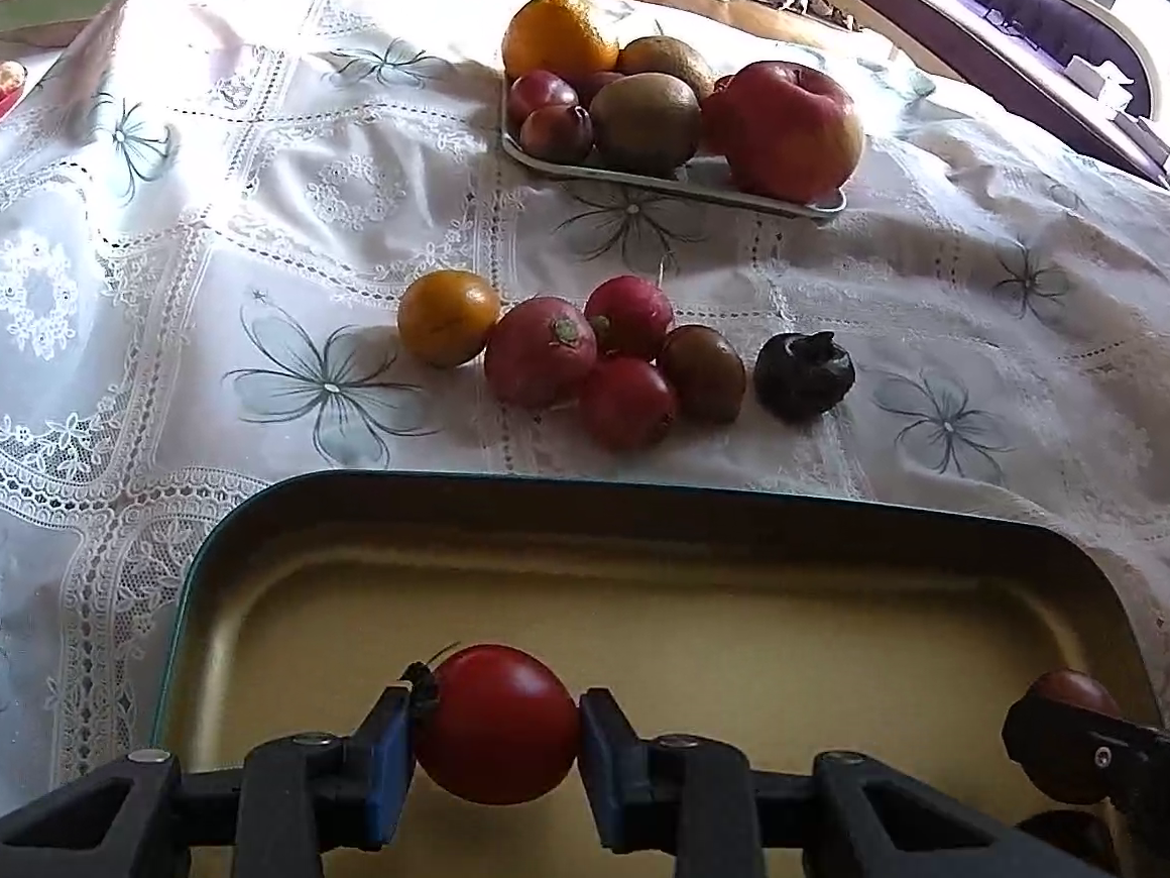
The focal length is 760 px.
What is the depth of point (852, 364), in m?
0.29
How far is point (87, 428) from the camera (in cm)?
23.0
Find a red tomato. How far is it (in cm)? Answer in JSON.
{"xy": [495, 726], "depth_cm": 13.9}
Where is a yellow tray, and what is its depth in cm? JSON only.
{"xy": [697, 520], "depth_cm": 21.9}
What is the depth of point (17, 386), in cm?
20.9
